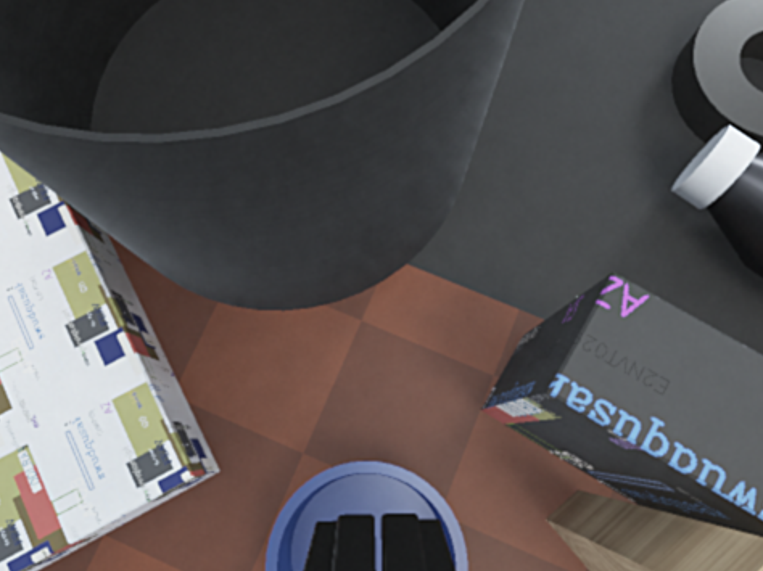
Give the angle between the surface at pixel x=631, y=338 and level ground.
0°
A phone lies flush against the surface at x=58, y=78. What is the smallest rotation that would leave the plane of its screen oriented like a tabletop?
90°
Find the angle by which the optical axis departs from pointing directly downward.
15°
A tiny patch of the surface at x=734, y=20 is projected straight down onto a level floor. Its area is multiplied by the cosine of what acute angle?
0°
